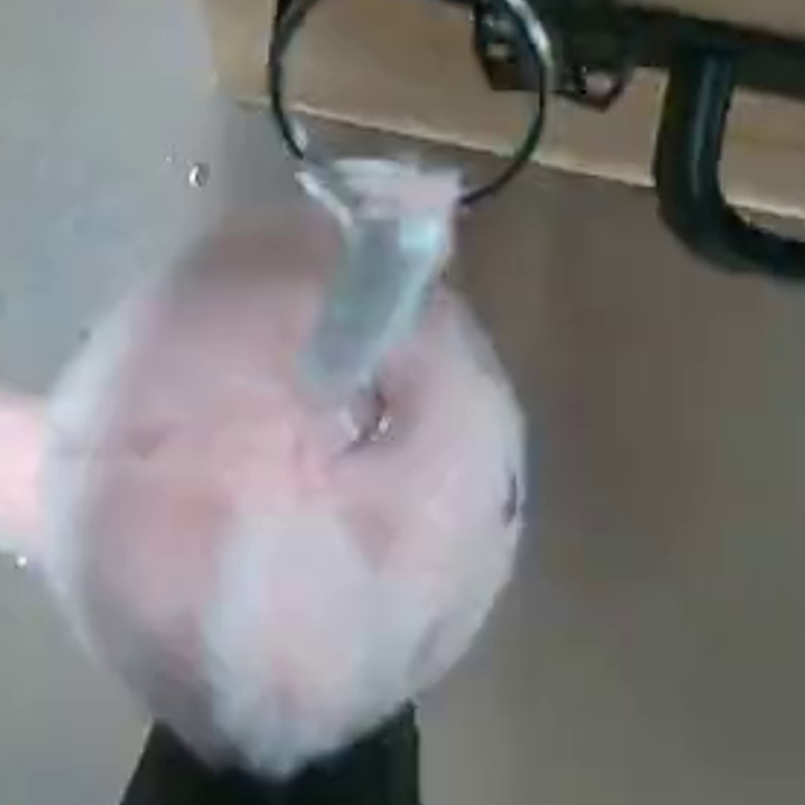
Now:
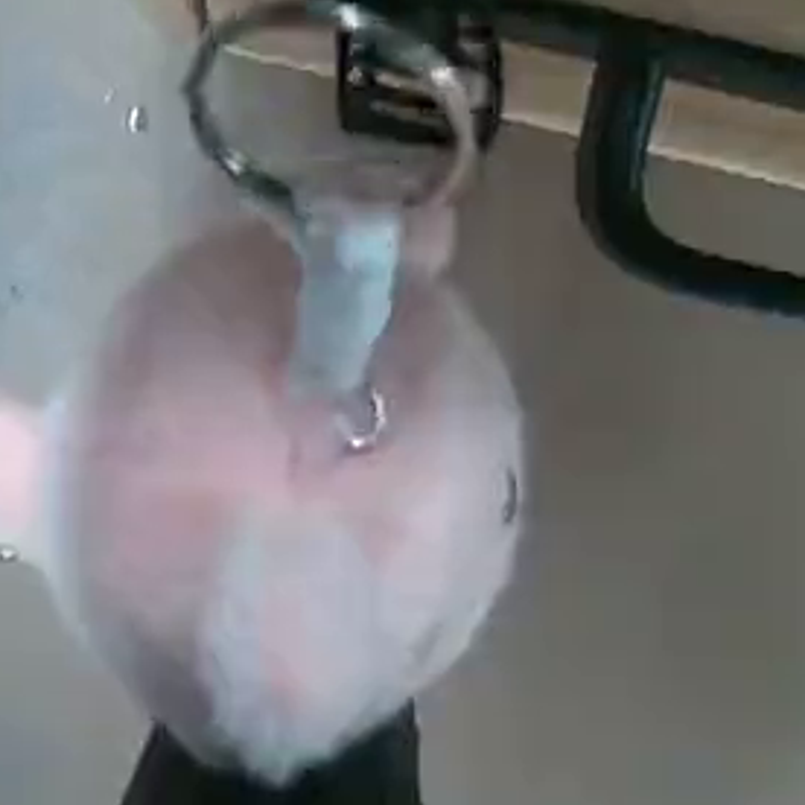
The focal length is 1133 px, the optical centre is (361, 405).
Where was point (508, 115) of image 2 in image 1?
[550, 163]
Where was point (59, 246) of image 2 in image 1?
[123, 296]
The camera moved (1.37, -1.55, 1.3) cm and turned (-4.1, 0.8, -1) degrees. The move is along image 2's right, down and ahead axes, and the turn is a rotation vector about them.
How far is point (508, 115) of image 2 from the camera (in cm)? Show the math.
Match in image 1: (550, 163)
Lens distortion: small
Without the rotation = (550, 163) rotated by (4.1, -0.8, 1) degrees = (542, 81)
Shift in x = 542 - 508 = 34 px
Pixels from centre = 542 - 361 = 181 px
Depth = (focal length · move right - pixels from centre · move ahead) / shift = (1133 · 1.37 - 181 · 1.3) / 34 = (1552.21 - 235.3) / 34 = 1316.91 / 34 = 38.7 cm
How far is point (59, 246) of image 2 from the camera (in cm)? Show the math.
Match in image 1: (123, 296)
Lens distortion: small
Without the rotation = (123, 296) rotated by (4.1, -0.8, 1) degrees = (107, 209)
Shift in x = 107 - 59 = 48 px
Pixels from centre = 107 - 361 = -254 px
Depth = (focal length · move right - pixels from centre · move ahead) / shift = (1133 · 1.37 - (-254) · 1.3) / 48 = (1552.21 - (-330.2)) / 48 = 1882.41 / 48 = 39.2 cm
